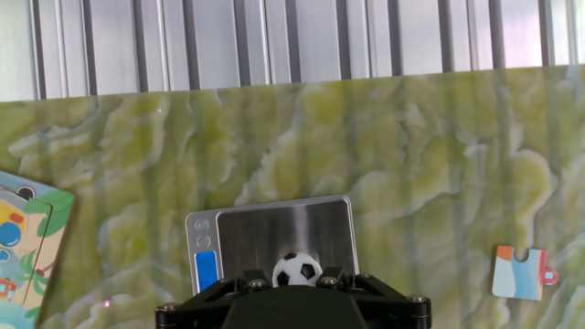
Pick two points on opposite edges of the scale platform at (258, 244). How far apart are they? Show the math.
Physical size ≈ 12.6 cm
Edges: (189, 253), (352, 233)
Size in the image = √((352 − 189)² + (253 − 233)²) = 164 px
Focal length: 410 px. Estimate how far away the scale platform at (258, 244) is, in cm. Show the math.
Depth = focal length × physical size / size in the image = 410 × 12.6 / 164 = 31.5 cm
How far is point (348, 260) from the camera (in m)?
0.31
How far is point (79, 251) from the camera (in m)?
0.33
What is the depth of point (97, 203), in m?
0.33
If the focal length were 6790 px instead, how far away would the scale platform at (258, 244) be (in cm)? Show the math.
Depth = focal length × physical size / size in the image = 6790 × 12.6 / 164 = 521.7 cm
